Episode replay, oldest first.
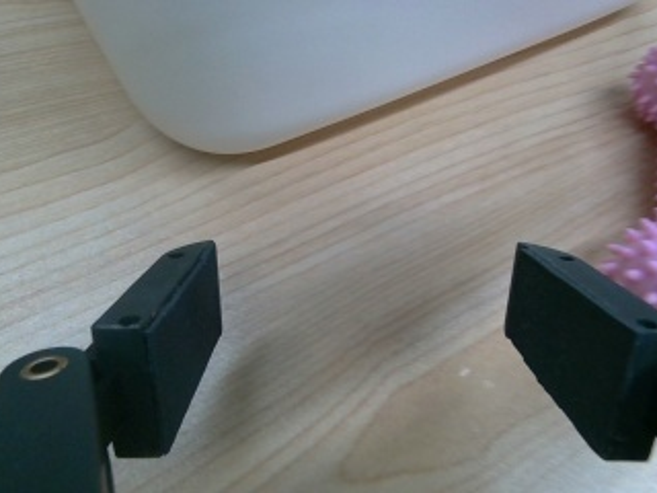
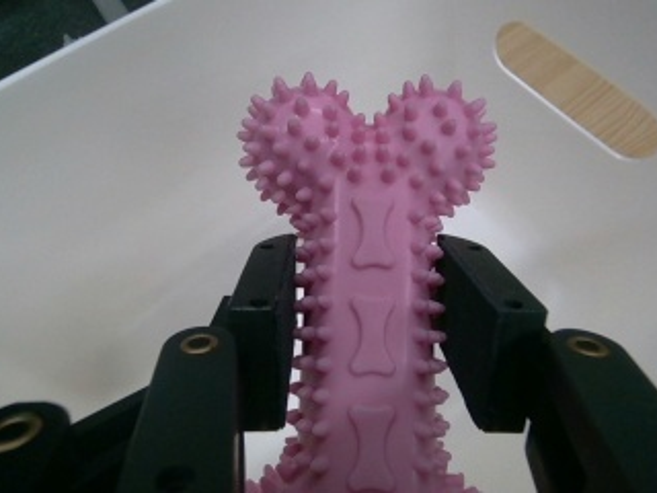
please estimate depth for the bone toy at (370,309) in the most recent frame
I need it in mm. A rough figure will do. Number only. 77
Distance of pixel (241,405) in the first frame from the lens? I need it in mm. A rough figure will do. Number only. 112
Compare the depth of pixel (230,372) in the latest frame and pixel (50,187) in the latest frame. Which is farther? pixel (50,187) in the latest frame
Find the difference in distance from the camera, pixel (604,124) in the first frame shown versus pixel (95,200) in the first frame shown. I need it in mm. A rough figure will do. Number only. 35
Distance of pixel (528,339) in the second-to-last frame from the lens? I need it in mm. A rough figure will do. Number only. 90
